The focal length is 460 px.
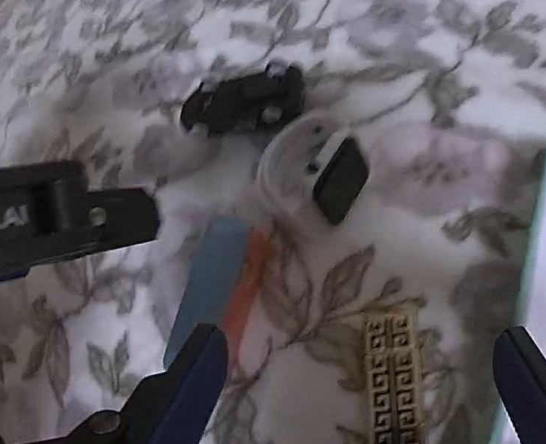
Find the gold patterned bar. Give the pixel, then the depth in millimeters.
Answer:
(398,418), 146 millimeters

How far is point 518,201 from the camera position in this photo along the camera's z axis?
0.180 m

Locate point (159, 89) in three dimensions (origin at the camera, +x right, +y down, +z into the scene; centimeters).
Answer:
(-8.1, -8.9, 30.1)

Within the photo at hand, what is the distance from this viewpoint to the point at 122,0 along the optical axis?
41.0 cm

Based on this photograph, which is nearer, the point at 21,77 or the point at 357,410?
the point at 357,410

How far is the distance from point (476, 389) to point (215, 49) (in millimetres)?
260

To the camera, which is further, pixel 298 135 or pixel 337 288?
pixel 298 135

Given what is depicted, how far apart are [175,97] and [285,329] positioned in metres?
0.177

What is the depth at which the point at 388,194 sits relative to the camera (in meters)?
0.205

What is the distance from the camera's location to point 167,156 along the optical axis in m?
0.265

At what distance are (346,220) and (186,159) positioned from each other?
0.344 feet

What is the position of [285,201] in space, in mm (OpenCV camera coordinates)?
(5, -9, 196)

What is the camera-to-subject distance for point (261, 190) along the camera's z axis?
0.208m

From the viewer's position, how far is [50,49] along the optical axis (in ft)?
1.368

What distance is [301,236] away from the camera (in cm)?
21.0

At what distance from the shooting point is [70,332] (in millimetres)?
230

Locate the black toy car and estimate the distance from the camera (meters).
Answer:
(244, 105), 0.234 meters

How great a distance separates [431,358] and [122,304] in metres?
0.152

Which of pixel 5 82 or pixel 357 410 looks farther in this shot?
pixel 5 82
